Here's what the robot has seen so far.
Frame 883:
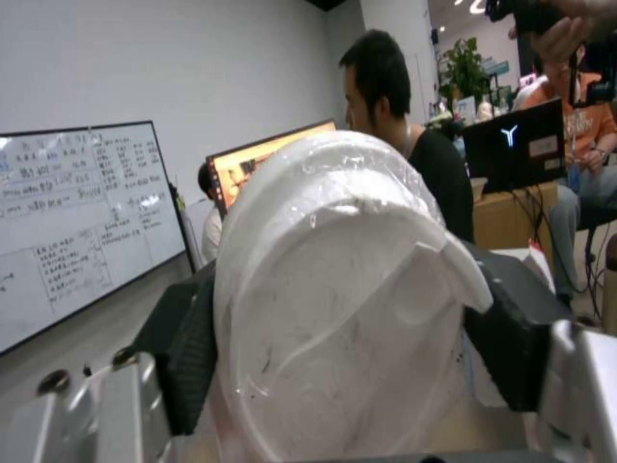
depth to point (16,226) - 1.77 m
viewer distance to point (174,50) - 2.96 m
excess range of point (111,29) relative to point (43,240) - 0.59 m
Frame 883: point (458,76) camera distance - 3.89 m
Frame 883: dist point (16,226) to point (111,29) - 1.37 m
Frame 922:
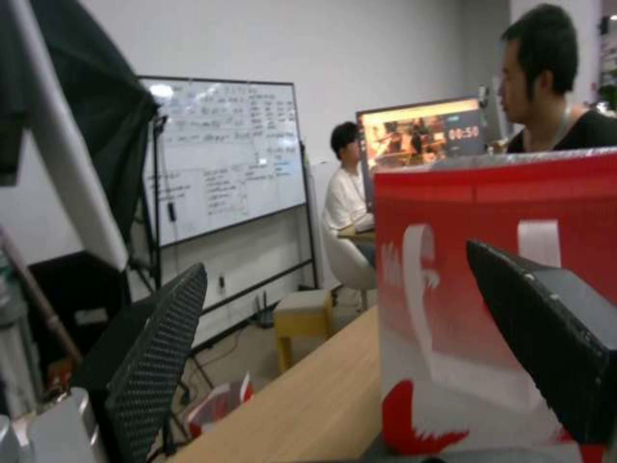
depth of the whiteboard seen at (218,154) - 2.45 m
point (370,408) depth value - 0.50 m
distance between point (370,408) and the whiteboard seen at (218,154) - 2.21 m
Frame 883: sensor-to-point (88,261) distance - 2.08 m
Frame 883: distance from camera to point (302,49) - 5.10 m
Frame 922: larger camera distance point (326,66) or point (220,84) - Point (326,66)
